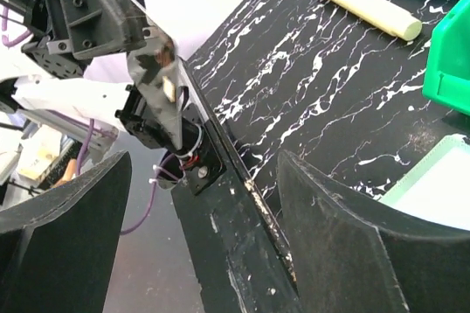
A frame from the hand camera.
Q: Relative to my fingertips, how far to the side is the green bin located at [457, 49] (millimeters)? No need to be exact. Spell it out.
A: two hundred twenty-five millimetres to the right
